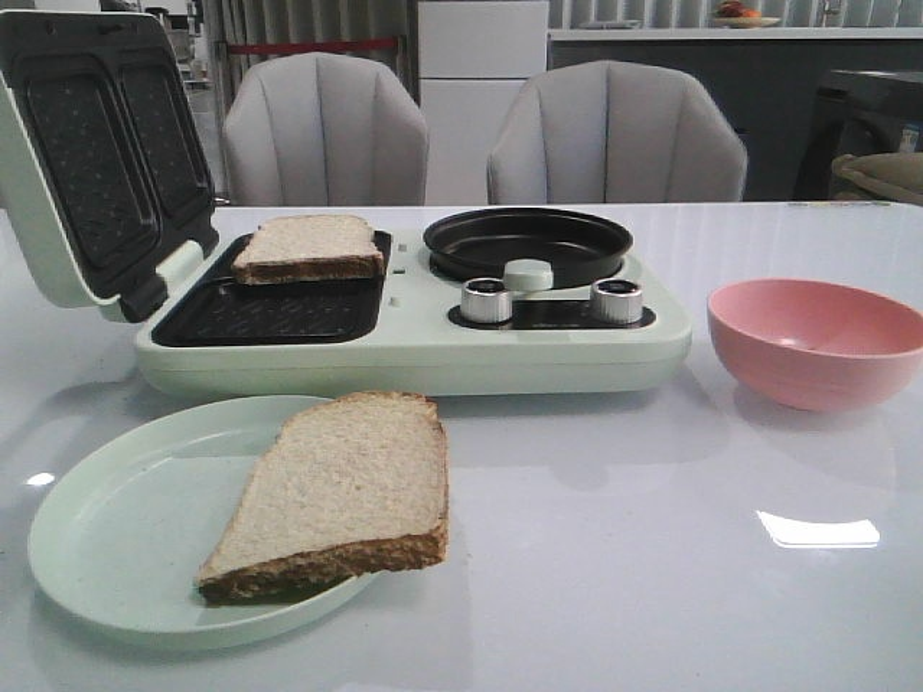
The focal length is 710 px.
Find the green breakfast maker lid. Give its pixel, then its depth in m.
(107, 179), 0.464 m
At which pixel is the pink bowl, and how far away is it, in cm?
(805, 343), 51.9 cm
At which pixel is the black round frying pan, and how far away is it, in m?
(576, 247), 0.624 m
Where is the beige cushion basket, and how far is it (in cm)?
(897, 175), 155.9 cm
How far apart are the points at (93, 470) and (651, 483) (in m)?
0.30
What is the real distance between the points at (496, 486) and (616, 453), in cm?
7.9
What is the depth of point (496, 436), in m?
0.45
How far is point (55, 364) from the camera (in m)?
0.54
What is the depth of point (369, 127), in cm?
178.4
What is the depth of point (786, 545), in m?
0.35
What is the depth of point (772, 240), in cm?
83.5
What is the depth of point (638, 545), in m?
0.35
